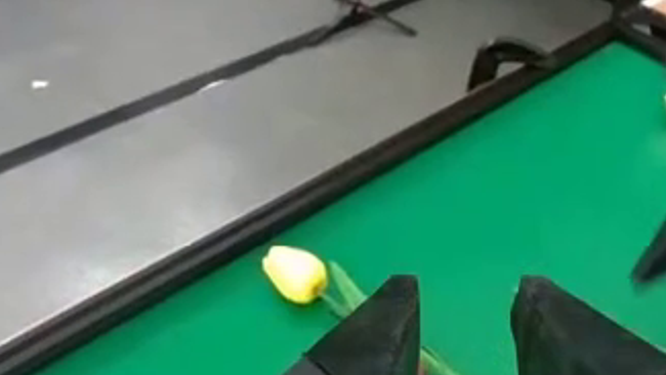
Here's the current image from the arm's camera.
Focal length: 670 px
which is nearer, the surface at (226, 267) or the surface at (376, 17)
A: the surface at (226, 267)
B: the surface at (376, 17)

A

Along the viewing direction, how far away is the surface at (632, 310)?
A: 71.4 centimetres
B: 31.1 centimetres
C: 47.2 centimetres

C

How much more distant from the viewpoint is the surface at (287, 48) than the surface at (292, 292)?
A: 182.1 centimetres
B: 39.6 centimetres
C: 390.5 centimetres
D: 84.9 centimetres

A

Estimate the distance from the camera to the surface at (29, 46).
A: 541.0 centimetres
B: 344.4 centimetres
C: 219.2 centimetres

C

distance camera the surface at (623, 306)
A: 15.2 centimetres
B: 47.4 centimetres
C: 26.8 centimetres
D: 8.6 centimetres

B

